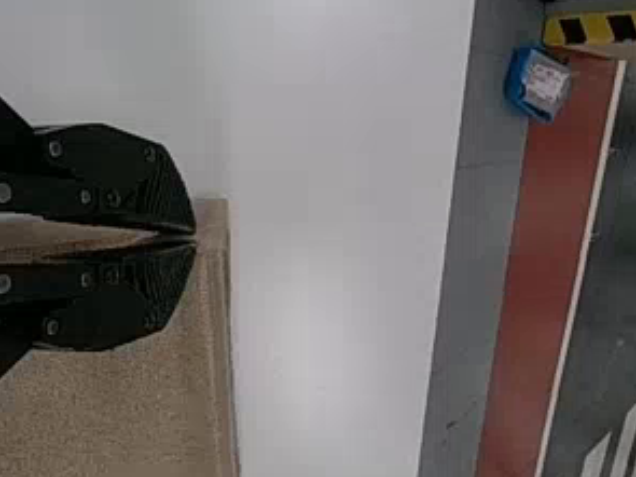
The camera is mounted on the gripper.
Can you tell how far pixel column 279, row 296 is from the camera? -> about 0.325 metres
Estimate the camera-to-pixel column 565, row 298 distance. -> about 2.693 metres
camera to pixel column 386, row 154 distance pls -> about 0.353 metres
